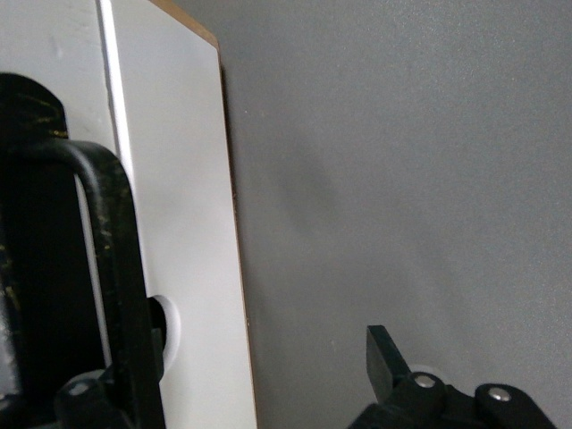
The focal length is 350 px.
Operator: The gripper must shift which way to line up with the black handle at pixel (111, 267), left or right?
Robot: My answer: left.
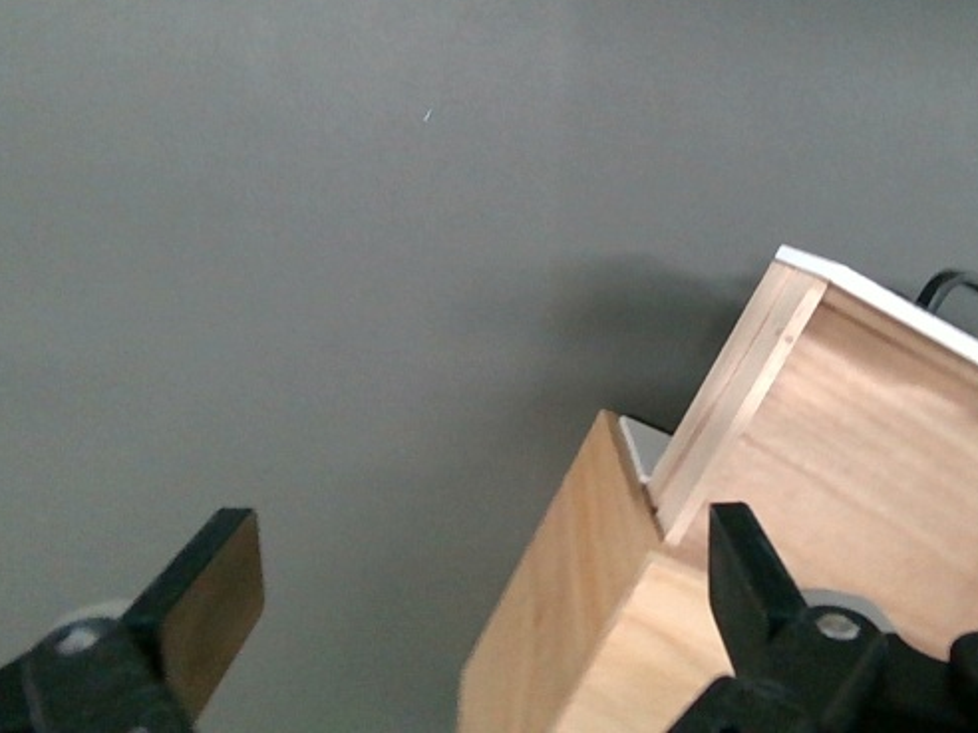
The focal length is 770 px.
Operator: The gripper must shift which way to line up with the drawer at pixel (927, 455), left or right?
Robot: My answer: right.
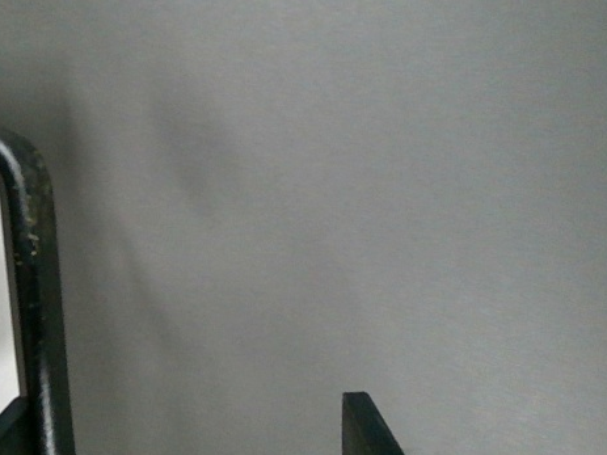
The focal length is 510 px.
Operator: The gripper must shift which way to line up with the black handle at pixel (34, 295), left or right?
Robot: My answer: left.
